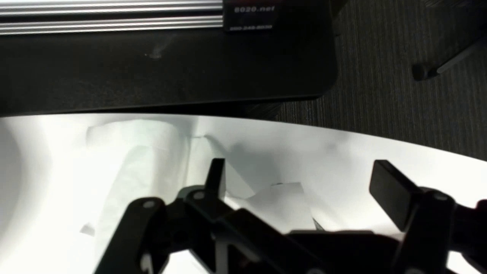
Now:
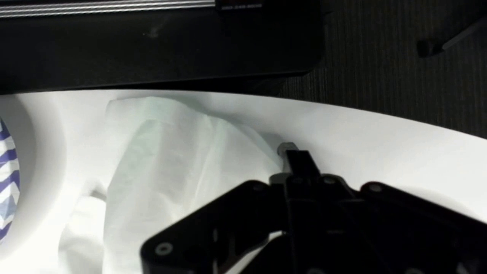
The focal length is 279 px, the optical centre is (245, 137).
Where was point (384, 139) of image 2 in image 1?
[403, 169]
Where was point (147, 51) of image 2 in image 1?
[149, 72]
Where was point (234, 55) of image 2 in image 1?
[242, 78]
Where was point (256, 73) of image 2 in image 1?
[265, 97]
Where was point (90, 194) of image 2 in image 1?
[82, 229]
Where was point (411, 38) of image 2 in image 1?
[405, 62]
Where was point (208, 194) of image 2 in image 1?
hidden
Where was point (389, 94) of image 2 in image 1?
[386, 116]
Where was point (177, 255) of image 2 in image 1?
on the gripper
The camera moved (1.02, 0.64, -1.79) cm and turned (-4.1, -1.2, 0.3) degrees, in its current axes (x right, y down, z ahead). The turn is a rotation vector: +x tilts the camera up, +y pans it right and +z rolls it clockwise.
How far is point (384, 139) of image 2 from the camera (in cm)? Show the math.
In image 1: (403, 169)
Lens distortion: small
Corrected for the turn = (403, 169) rotated by (4.1, 1.2, -0.3) degrees = (410, 148)
Shift in x = 410 - 384 = 26 px
Pixels from centre = 410 - 245 = 165 px
Depth = (focal length × move right - pixels from centre × move ahead) / shift = (279 × 1.02 - 165 × (-1.79)) / 26 = (284.58 - (-295.35)) / 26 = 579.93 / 26 = 22.3 cm
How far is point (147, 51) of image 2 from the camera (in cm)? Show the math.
In image 1: (149, 72)
Lens distortion: small
Corrected for the turn = (149, 72) rotated by (4.1, 1.2, -0.3) degrees = (153, 52)
Shift in x = 153 - 147 = 6 px, too small to triangulate
Estimated depth ≈ 21.1 cm
